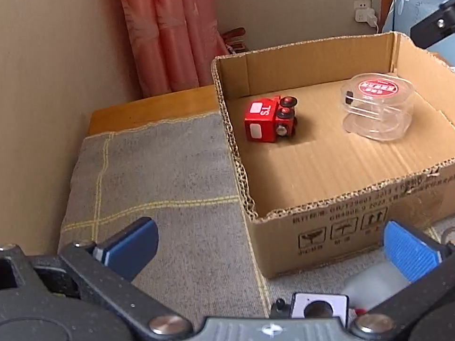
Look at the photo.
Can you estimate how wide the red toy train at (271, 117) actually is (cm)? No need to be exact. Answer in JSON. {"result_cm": 5}
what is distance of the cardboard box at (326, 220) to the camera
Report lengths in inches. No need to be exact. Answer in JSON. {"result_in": 9}
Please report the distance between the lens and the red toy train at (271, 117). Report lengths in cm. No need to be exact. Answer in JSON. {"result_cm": 35}
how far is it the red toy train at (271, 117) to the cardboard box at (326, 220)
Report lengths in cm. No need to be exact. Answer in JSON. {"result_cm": 15}
